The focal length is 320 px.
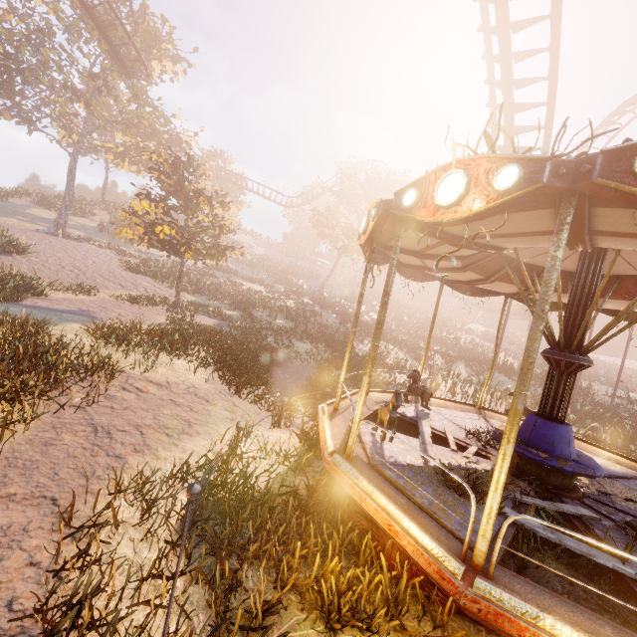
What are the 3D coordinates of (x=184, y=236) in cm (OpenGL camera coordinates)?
(-574, 352, -1365)

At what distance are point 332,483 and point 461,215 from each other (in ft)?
14.5

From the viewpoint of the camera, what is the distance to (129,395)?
236 inches

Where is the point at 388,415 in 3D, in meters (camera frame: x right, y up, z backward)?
(1.12, -1.55, -5.08)

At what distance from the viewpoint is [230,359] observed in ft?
32.6

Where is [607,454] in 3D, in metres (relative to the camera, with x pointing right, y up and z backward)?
(6.83, -3.21, -7.52)

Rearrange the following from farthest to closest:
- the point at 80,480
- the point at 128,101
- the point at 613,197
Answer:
1. the point at 128,101
2. the point at 80,480
3. the point at 613,197

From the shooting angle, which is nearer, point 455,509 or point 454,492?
point 455,509

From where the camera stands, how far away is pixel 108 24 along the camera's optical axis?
1977cm

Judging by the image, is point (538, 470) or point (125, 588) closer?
point (125, 588)

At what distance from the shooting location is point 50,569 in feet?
9.61

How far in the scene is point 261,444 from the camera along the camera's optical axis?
6.25 m

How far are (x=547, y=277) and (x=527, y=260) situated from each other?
469cm

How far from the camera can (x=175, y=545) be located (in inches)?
134

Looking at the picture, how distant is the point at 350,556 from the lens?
13.4 ft

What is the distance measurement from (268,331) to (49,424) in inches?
441

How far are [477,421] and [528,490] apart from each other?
336 centimetres

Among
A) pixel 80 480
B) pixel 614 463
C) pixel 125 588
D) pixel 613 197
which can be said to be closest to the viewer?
pixel 613 197

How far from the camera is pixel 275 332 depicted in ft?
53.6

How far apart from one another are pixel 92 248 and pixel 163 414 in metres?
25.4

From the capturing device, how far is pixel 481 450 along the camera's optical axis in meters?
6.30

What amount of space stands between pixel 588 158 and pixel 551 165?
0.76ft
